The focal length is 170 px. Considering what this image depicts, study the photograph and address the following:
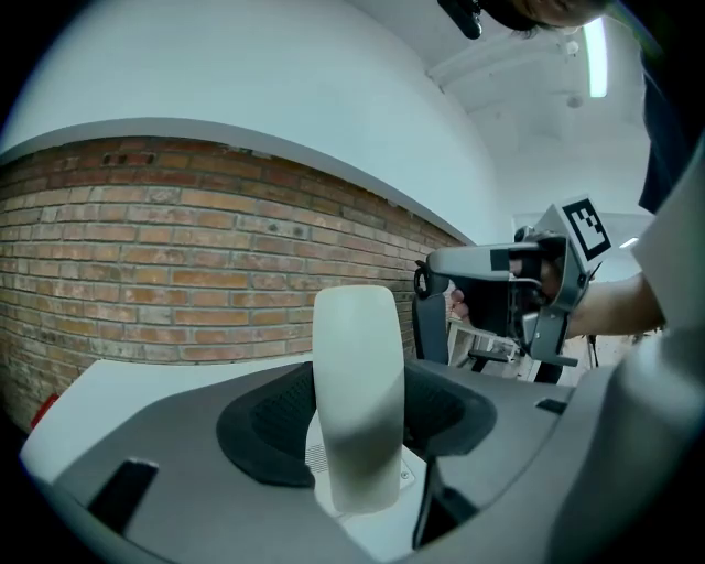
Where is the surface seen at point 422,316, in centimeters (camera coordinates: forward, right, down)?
(58.2, 25.2, 13.4)

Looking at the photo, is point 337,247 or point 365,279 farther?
point 365,279

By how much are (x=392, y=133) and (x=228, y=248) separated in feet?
2.519

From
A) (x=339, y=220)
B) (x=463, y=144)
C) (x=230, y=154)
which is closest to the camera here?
(x=230, y=154)

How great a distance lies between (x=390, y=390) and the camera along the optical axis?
0.080 m

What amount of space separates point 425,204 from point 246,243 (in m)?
0.770

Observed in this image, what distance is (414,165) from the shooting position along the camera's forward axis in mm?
658

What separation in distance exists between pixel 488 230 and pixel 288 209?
1.957 meters

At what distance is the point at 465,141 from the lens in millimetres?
1068

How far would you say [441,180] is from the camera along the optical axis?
0.807 metres

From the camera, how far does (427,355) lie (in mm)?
583

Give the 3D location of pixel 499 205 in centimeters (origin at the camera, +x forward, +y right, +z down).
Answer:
(183.2, 210.4, -109.2)

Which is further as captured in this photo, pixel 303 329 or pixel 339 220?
pixel 339 220

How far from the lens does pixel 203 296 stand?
0.383m

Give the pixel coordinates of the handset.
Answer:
(356,396)

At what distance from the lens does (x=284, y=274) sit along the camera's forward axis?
0.526 metres

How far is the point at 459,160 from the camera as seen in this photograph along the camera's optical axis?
3.200 ft

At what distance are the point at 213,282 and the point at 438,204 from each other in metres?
1.045
